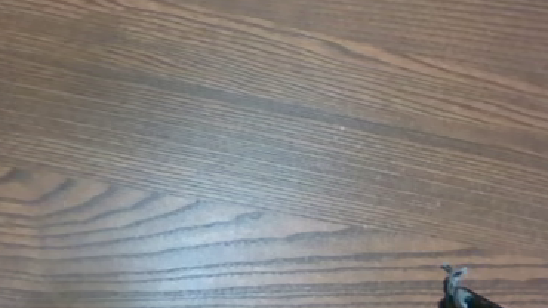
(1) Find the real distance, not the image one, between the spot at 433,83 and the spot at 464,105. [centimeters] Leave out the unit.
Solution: 3.3
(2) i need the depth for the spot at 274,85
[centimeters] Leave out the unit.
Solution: 40.1
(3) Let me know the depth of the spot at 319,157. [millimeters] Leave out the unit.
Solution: 394
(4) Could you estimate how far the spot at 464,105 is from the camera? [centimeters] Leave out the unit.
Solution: 45.0
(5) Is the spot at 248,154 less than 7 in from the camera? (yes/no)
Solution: No
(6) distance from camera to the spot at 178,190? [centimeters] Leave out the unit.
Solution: 35.3
